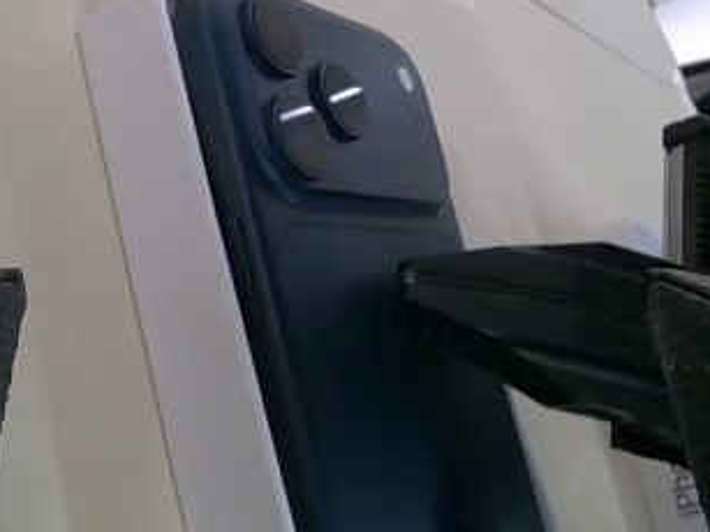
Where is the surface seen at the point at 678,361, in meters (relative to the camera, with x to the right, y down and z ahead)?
(0.034, 0.010, 0.101)

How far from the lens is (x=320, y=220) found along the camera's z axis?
16.0cm

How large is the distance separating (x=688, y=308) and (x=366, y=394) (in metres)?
0.067

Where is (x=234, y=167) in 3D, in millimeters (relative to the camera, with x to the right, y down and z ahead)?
(-19, -16, 146)

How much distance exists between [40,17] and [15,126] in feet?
0.088

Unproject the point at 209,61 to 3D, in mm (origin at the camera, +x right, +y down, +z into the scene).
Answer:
(-24, -34, 150)

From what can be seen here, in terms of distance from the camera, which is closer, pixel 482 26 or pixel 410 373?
pixel 410 373

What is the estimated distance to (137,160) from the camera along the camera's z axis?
6.11 inches

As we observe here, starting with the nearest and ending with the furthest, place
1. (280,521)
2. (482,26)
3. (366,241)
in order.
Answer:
(280,521)
(366,241)
(482,26)

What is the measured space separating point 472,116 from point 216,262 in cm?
20.6

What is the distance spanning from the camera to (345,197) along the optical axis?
170mm

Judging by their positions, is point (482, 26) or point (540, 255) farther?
point (482, 26)

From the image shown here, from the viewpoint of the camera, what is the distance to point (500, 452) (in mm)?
190

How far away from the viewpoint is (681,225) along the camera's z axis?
0.219m

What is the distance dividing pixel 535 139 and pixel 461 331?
22.3 centimetres

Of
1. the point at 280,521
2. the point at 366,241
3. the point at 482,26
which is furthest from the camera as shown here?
the point at 482,26

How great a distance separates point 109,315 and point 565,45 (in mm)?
380

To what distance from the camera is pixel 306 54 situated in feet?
0.559

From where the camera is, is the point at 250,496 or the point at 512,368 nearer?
the point at 250,496

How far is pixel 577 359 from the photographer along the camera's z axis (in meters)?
0.173

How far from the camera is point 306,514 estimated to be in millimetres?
135

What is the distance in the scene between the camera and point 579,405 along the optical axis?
181 millimetres
